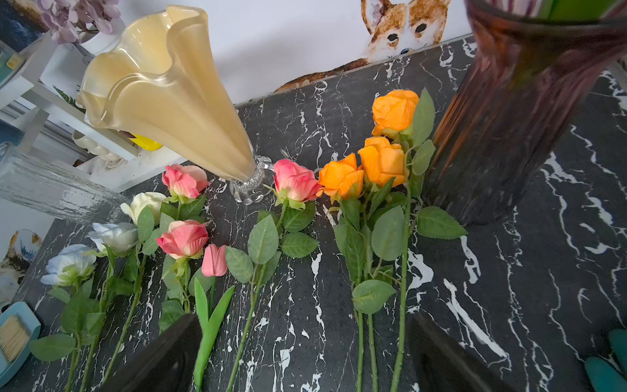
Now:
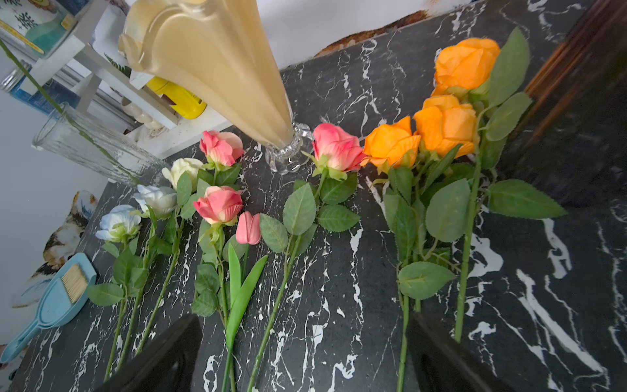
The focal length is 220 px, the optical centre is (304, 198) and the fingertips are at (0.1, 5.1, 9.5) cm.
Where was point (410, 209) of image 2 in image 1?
[359, 234]
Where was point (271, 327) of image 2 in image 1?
[240, 358]
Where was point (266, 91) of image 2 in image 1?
[226, 134]
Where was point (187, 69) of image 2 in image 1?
[149, 121]
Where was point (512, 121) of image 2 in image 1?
[426, 161]
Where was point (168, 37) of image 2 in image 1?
[130, 98]
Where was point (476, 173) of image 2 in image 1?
[407, 201]
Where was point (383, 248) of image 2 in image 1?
[340, 269]
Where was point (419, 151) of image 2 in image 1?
[364, 182]
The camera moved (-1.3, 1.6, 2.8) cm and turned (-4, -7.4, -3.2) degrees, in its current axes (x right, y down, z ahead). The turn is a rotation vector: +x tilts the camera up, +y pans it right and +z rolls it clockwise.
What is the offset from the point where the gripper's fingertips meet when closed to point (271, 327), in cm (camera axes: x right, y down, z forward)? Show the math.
Match in image 1: (240, 358)
Lens distortion: small
Corrected for the turn = (240, 358) rotated by (4, 7.4, 3.2) degrees = (264, 329)
Shift in x = 264 − 271 = -7 px, too small to triangulate
Depth ≈ 26.9 cm
Right of the camera ≈ -4.1 cm
Down from the camera ≈ 14.7 cm
From the fingertips = (right, down, depth) − fingertips = (-4.1, 14.7, 26.9) − (0.1, 5.1, 9.5) = (-4.2, 9.6, 17.4) cm
Between the fingers? no
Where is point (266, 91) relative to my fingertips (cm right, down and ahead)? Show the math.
Match in image 1: (226, 134)
Lens distortion: small, but non-square pixels can throw off triangulation
Depth ≈ 24.9 cm
Right of the camera ≈ -4.3 cm
Down from the camera ≈ -11.3 cm
From the fingertips = (right, down, depth) − fingertips = (-4.3, -11.3, 24.9) − (0.1, 5.1, 9.5) = (-4.4, -16.4, 15.4) cm
Between the fingers? no
